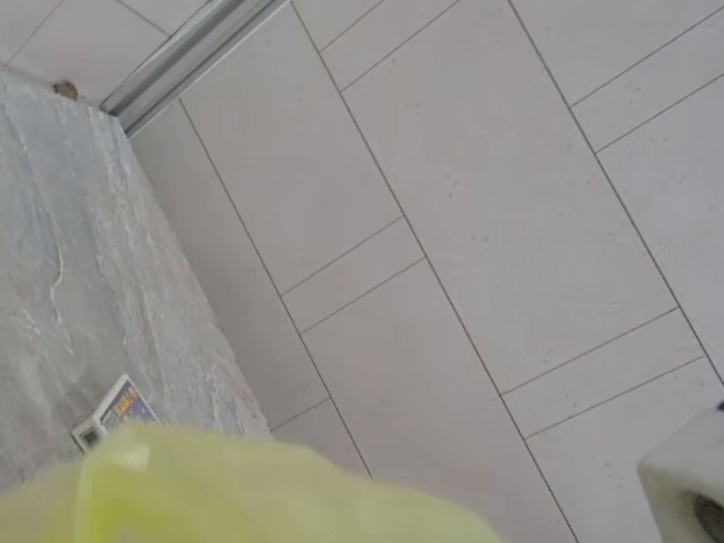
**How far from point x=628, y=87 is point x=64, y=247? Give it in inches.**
16.3 inches

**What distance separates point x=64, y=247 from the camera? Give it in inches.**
17.8 inches

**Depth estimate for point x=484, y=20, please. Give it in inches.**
25.7 inches

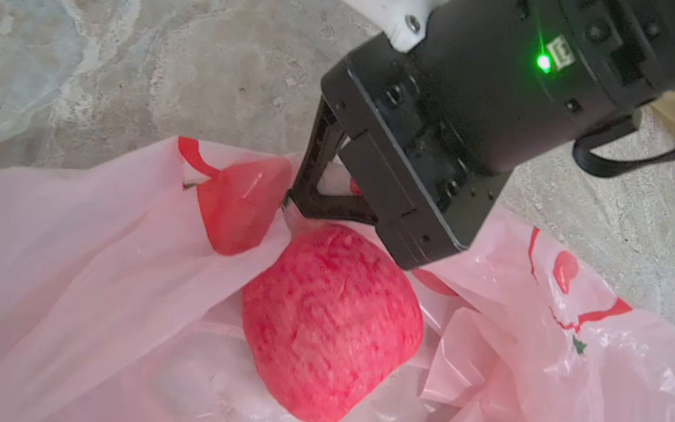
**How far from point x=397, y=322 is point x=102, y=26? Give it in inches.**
8.1 inches

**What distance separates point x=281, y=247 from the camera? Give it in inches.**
8.7 inches

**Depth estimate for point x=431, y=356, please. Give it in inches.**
10.0 inches

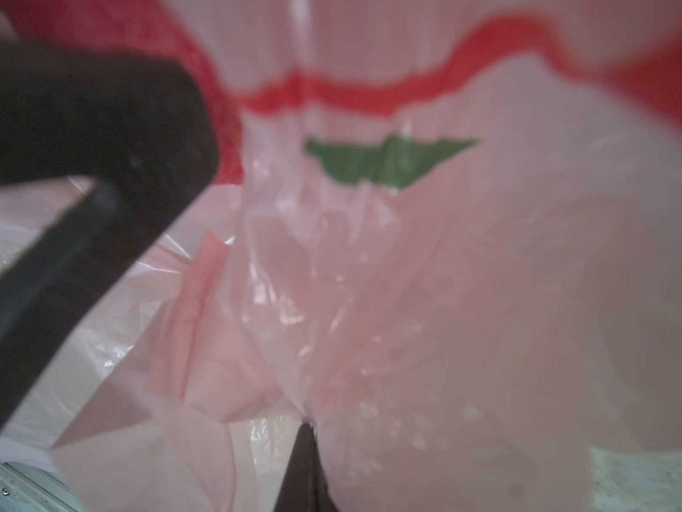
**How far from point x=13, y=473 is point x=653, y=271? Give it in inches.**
21.1 inches

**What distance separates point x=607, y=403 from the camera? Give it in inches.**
4.4 inches

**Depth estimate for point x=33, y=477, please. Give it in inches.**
10.2 inches

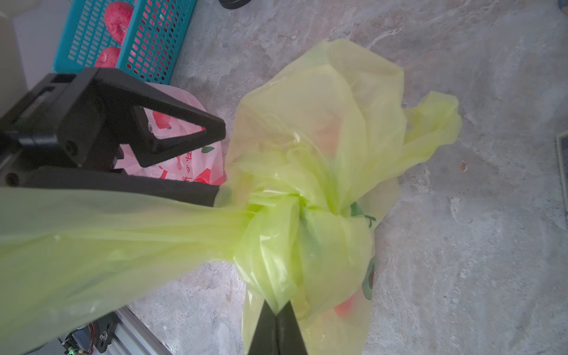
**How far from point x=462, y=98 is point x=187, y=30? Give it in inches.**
20.3 inches

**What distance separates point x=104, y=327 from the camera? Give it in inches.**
16.2 inches

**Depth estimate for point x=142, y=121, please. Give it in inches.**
6.0 inches

